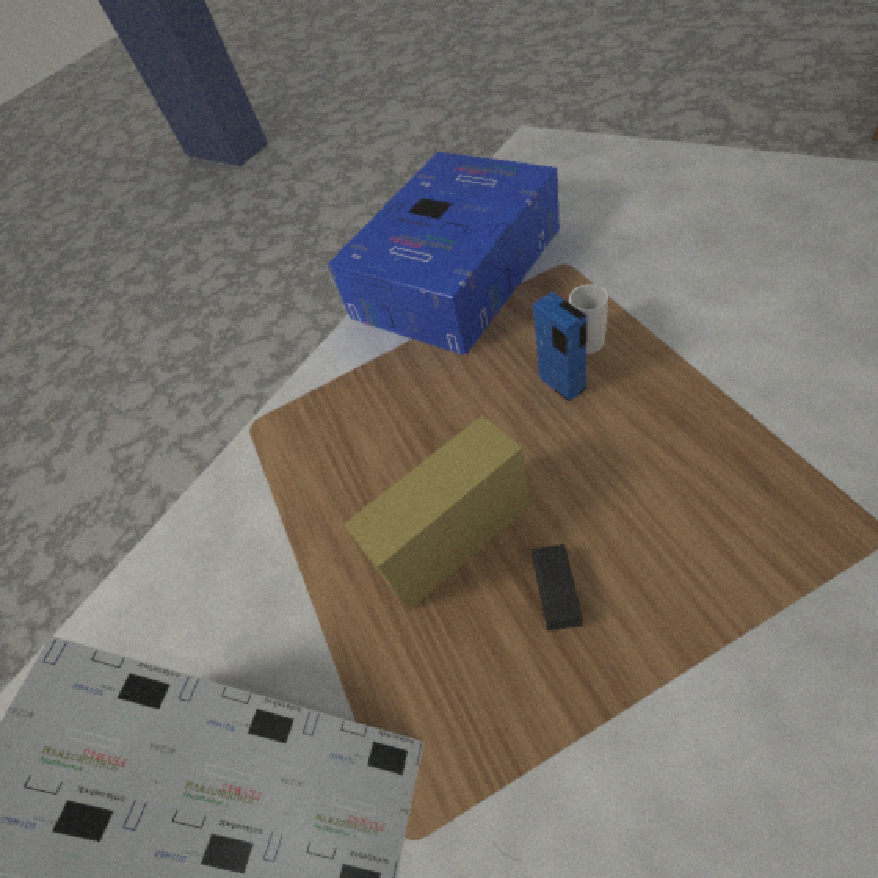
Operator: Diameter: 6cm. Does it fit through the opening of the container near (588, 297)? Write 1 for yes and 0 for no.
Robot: 0
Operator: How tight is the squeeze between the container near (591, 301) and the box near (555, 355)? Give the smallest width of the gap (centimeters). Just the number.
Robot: 2
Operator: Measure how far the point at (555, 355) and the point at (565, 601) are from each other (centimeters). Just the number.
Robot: 19
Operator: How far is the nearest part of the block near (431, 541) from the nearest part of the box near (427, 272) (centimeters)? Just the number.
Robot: 13
